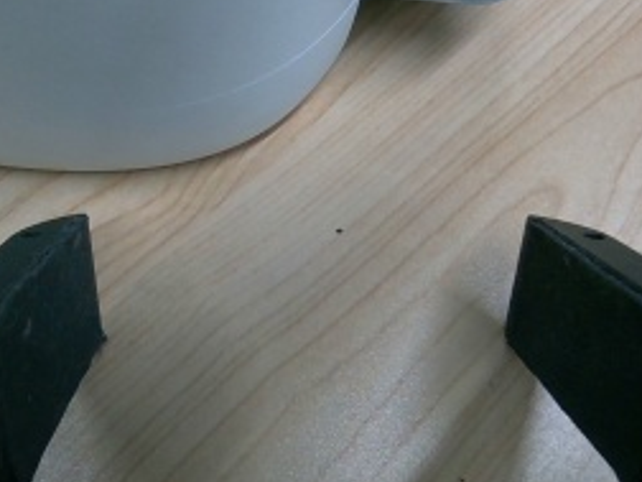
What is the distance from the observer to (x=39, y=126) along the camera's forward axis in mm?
97

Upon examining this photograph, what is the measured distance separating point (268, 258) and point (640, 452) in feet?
0.22

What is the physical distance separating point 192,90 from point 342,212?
39 millimetres

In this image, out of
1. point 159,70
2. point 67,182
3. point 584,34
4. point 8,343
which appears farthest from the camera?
point 584,34

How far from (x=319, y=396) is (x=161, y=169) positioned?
58 millimetres

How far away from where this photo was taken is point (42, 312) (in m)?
0.07

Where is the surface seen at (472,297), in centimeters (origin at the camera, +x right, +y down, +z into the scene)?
(2.9, 1.1, 11.0)

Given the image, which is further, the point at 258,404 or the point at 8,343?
the point at 258,404

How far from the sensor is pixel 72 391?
0.259 feet

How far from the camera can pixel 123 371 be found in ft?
0.32

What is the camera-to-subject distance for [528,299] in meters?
0.09

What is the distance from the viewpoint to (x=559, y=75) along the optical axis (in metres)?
0.14

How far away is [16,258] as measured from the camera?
72 mm

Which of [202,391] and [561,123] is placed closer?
[202,391]

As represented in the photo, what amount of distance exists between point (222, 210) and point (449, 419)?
2.32 inches

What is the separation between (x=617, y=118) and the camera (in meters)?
0.13

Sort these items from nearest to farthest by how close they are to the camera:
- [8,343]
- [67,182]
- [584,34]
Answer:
[8,343], [67,182], [584,34]

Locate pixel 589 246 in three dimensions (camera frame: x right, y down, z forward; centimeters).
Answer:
(3.7, 0.1, 8.0)

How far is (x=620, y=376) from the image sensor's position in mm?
71

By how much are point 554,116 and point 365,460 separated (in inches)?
3.50

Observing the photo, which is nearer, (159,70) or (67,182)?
(159,70)

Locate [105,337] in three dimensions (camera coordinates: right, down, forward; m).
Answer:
(-0.040, 0.018, 0.099)
